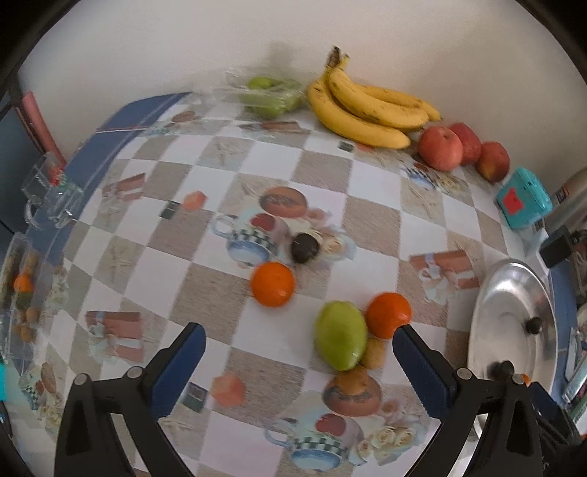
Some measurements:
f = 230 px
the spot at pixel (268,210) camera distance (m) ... 0.231
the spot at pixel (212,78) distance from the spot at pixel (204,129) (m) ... 0.148
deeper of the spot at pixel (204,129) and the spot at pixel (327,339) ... spot at pixel (204,129)
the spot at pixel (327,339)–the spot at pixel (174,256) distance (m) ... 0.167
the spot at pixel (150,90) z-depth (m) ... 0.372
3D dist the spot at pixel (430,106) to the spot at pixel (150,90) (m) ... 0.641
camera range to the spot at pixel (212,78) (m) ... 0.309
